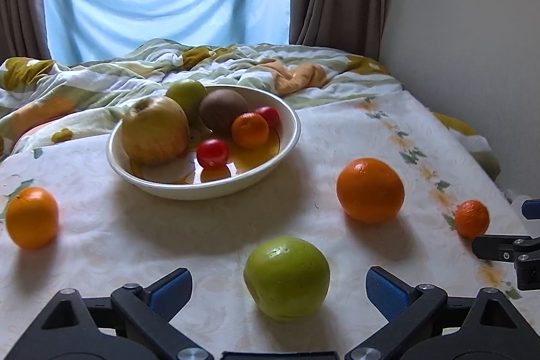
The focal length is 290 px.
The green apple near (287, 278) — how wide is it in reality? 48 mm
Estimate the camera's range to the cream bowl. 252 mm
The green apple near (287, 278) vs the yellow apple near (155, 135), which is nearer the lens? the green apple
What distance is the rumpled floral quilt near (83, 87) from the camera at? 707 mm
